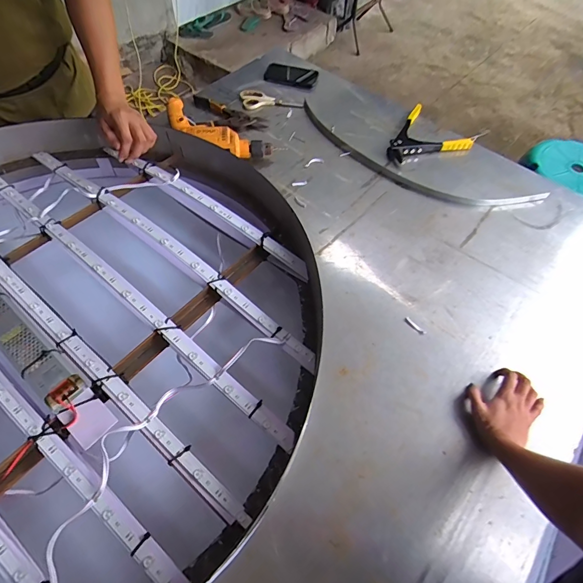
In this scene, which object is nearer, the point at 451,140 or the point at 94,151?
the point at 94,151

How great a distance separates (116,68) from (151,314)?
21.07 inches

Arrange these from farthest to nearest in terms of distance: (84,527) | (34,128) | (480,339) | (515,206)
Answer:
1. (515,206)
2. (34,128)
3. (480,339)
4. (84,527)

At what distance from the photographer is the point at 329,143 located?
1037 millimetres

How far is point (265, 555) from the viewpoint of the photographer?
0.52 meters

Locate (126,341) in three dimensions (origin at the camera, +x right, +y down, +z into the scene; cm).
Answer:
(-33.2, 10.0, 74.7)

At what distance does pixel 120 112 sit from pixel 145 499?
68.7cm

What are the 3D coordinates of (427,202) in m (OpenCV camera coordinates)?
(0.334, -0.220, 0.914)

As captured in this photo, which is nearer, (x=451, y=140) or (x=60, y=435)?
(x=60, y=435)

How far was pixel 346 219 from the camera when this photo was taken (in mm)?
889

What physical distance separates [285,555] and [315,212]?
68.5 cm

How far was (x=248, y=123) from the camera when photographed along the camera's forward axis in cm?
106.3

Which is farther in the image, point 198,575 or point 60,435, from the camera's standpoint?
point 60,435

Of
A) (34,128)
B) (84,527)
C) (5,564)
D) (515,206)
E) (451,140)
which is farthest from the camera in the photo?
(451,140)

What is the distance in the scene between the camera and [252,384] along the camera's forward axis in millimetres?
666

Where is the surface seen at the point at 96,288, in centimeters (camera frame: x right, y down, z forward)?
(-40.4, -0.6, 76.9)

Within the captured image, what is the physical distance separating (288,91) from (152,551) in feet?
3.89

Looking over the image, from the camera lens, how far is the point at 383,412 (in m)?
0.65

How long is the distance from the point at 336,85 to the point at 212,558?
1.30 meters

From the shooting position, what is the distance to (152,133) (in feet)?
2.49

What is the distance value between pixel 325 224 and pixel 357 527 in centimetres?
60.8

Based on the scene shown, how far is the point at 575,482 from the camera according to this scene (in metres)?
0.41

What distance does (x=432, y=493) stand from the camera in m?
0.58
